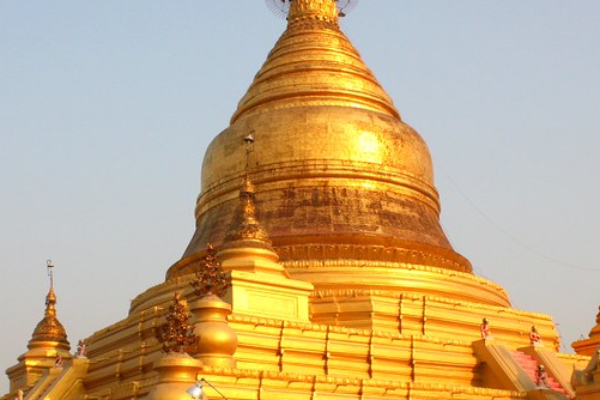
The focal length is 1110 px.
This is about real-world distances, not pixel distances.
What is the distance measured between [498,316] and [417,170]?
5.76 metres

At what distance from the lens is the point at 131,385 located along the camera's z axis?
22.0 m

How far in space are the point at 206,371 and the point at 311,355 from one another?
147 inches

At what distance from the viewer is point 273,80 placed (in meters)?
33.6

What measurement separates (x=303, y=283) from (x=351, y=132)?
264 inches

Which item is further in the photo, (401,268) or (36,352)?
(36,352)

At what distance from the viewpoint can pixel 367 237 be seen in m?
28.9

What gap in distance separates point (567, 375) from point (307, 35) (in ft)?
45.2

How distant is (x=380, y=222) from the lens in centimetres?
2962

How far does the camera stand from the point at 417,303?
2673cm

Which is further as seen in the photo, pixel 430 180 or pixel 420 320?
pixel 430 180

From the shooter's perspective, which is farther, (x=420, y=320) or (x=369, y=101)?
(x=369, y=101)

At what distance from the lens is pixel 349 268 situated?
1080 inches

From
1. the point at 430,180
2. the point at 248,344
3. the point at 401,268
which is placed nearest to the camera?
the point at 248,344

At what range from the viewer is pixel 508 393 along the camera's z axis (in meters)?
24.1

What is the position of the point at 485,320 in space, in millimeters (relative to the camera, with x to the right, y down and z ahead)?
(4536, 2942, 27053)

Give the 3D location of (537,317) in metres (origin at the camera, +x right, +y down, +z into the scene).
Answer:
(6.22, 3.09, 29.04)

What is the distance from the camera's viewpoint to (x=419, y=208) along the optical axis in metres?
31.1

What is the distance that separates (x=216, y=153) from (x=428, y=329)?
30.1ft

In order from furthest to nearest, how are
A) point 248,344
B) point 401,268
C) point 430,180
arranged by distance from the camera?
point 430,180 → point 401,268 → point 248,344

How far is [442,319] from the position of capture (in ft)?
88.2

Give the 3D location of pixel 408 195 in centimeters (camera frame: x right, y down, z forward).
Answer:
(303, -11, 3101)

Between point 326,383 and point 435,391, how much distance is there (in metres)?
2.55
